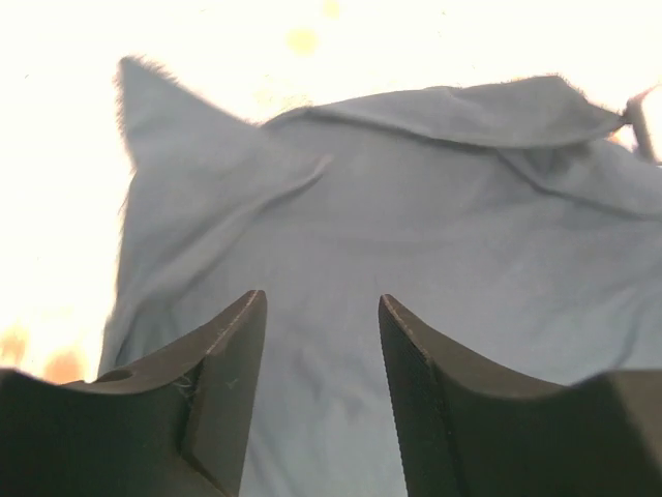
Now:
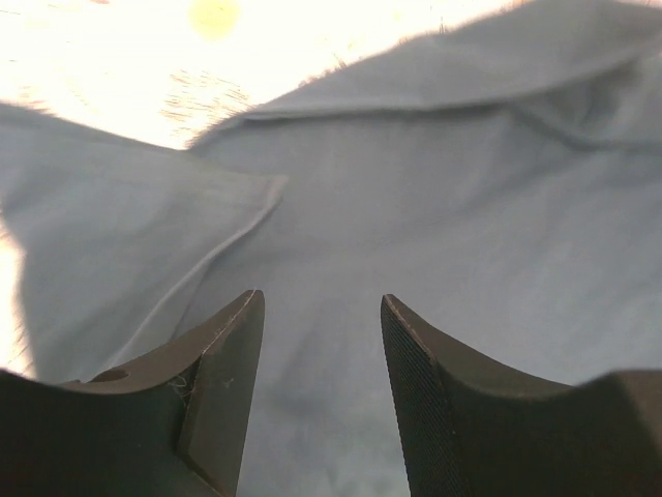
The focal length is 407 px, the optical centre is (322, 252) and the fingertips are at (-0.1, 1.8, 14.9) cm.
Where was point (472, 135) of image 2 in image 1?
[466, 165]
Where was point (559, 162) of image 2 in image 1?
[527, 199]
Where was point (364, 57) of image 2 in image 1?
[398, 91]
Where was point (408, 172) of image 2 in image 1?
[415, 179]
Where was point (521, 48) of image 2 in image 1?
[510, 113]
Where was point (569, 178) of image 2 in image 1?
[532, 213]
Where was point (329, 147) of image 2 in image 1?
[362, 147]
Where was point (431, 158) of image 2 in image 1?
[434, 174]
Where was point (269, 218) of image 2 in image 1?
[311, 185]
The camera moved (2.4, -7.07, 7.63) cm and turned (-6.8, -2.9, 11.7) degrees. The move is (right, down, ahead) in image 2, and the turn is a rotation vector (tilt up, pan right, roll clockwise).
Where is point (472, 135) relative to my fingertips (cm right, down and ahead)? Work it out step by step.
Match in image 1: (466, 165)
Lens distortion: small
Corrected for the turn = (466, 165) rotated by (6.8, 2.9, -11.7) degrees = (468, 79)
Shift in y = 79 - 135 = -56 px
Pixels from centre = 79 - 252 = -173 px
Depth = (focal length × move down - pixels from centre × move ahead) / shift = (407 × (-7.07) - (-173) × 7.63) / (-56) = (-2877.49 - (-1319.99)) / (-56) = -1557.5 / (-56) = 27.8 cm
Right of the camera = (x - centre x) × depth / focal length = (472 - 322) × 27.8 / 407 = 10.2 cm
Down from the camera = (y - centre y) × depth / focal length = (135 - 252) × 27.8 / 407 = -8.0 cm
Offset = (right, down, depth) - fingertips = (10.2, -8.0, 27.8) - (-0.1, 1.8, 14.9) = (10.3, -9.8, 12.9) cm
If I closed now, would that point be between the fingertips? no
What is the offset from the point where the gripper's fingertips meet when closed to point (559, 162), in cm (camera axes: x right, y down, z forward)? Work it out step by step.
Match in image 1: (527, 199)
Lens distortion: small
Corrected for the turn = (527, 199) rotated by (6.8, 2.9, -11.7) degrees = (539, 102)
Shift in y = 102 - 162 = -60 px
Pixels from centre = 102 - 252 = -150 px
Depth = (focal length × move down - pixels from centre × move ahead) / shift = (407 × (-7.07) - (-150) × 7.63) / (-60) = (-2877.49 - (-1144.5)) / (-60) = -1732.99 / (-60) = 28.9 cm
Right of the camera ≈ 17.0 cm
Down from the camera ≈ -6.5 cm
Offset = (right, down, depth) - fingertips = (17.0, -6.5, 28.9) - (-0.1, 1.8, 14.9) = (17.1, -8.3, 14.0) cm
If I closed now, would that point be between the fingertips? no
